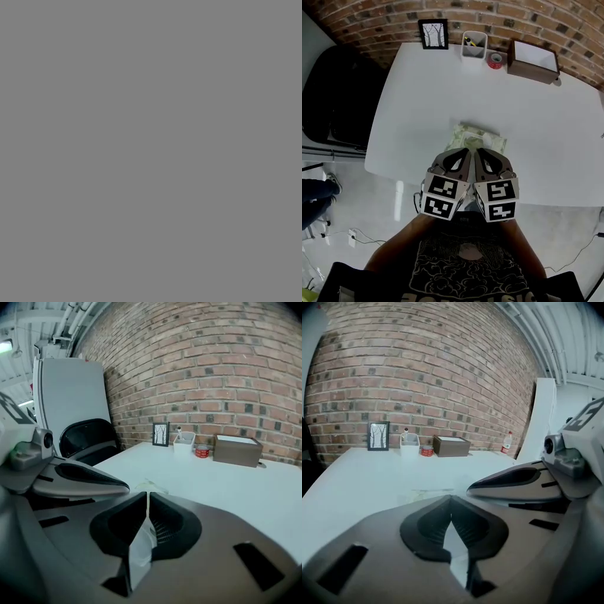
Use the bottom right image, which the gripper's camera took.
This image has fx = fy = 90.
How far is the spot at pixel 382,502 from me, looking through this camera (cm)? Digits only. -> 16.7
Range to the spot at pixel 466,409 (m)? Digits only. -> 0.570
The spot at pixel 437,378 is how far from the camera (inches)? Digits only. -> 15.9
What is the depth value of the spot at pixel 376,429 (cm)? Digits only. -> 35.4
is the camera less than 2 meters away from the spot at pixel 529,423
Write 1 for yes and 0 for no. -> 1
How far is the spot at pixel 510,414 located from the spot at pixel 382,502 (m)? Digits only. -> 1.158
